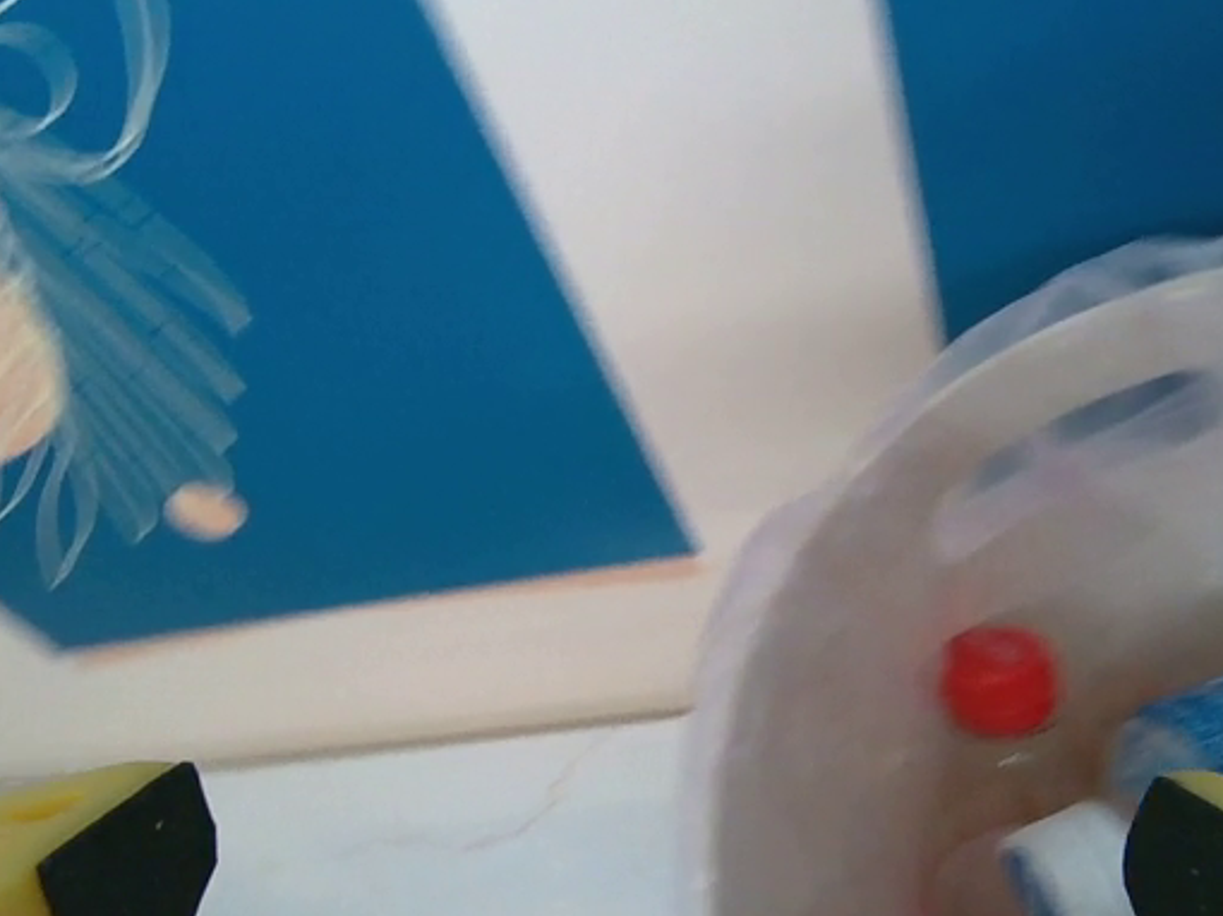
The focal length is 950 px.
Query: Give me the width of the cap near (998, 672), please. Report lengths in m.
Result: 0.031
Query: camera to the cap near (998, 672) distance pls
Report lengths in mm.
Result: 247
